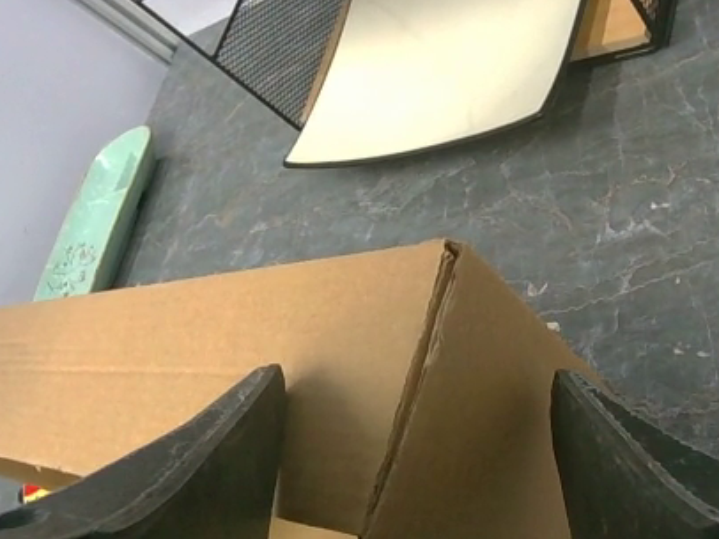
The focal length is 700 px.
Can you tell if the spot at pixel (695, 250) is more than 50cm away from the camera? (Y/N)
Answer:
N
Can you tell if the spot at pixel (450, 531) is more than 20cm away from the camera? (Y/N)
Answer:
N
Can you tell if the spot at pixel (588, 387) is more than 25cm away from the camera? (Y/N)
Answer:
N
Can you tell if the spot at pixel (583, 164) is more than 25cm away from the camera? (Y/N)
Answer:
Y
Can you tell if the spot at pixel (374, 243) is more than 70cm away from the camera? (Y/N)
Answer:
N
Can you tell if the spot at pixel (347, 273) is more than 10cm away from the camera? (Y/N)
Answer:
Y
